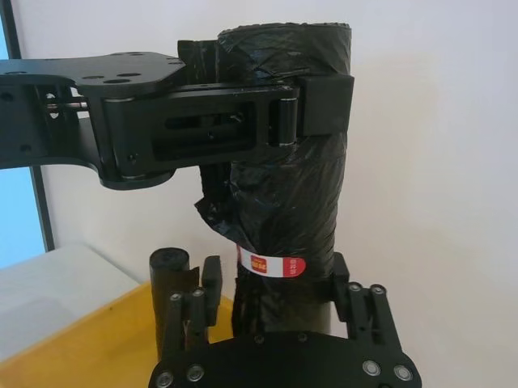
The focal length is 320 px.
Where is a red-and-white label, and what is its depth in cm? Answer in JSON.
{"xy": [272, 265], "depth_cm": 13.9}
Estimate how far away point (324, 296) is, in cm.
15.0
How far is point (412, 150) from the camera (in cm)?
27.0
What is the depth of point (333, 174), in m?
0.127
